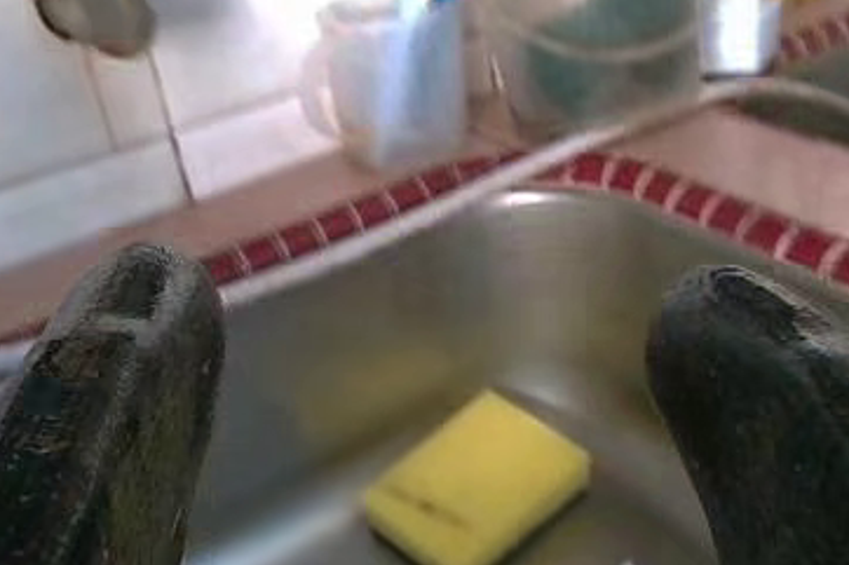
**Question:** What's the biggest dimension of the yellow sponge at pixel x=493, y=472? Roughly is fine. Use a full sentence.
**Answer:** The overall length of the yellow sponge at pixel x=493, y=472 works out to 9 cm.

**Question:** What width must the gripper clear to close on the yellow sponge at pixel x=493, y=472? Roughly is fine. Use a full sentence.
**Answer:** The yellow sponge at pixel x=493, y=472 has a width of 7 cm.

